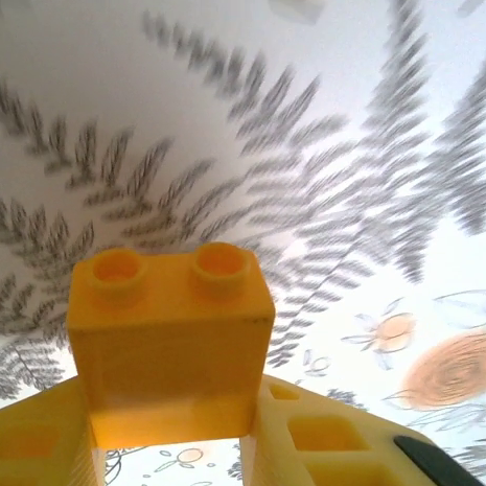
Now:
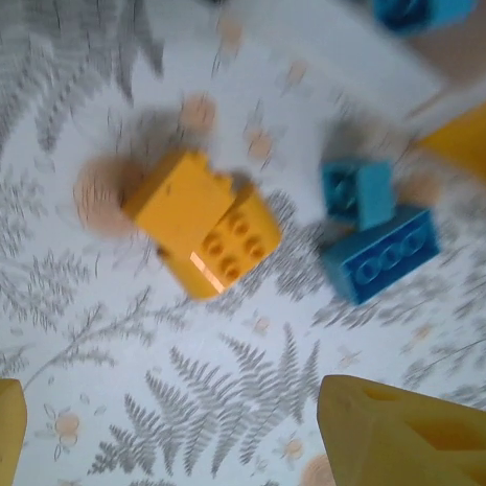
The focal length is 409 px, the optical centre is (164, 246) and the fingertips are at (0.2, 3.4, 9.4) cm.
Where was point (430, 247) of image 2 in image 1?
out of view
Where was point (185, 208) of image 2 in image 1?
out of view
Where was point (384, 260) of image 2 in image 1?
out of view
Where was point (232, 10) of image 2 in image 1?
out of view
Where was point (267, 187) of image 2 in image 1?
out of view
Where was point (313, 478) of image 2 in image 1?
[432, 378]
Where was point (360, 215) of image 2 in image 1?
out of view
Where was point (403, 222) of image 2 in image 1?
out of view
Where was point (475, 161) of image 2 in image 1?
out of view
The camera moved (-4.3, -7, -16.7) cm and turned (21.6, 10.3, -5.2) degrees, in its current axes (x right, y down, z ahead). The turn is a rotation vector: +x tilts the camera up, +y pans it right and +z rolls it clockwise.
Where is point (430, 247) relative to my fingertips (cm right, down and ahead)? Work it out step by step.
Match in image 1: out of view, so can't triangulate
Estimated depth ≈ 23.6 cm
Right of the camera ≈ 15.5 cm
Down from the camera ≈ 0.1 cm
From the fingertips = (right, down, depth) − fingertips = (15.5, 0.1, 23.6) − (0.2, 3.4, 9.4) = (15.3, -3.3, 14.2) cm
Between the fingers? no
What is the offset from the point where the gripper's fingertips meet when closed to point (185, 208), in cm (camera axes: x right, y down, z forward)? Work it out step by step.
Match in image 1: out of view, so can't triangulate
Estimated depth ≈ 17.9 cm
Right of the camera = (x − centre x) × depth / focal length = (185 − 164) × 17.9 / 409 = 0.9 cm
Down from the camera = (y − centre y) × depth / focal length = (208 − 246) × 17.9 / 409 = -1.7 cm
From the fingertips = (right, down, depth) − fingertips = (0.9, -1.7, 17.9) − (0.2, 3.4, 9.4) = (0.7, -5.1, 8.5) cm
Between the fingers? no
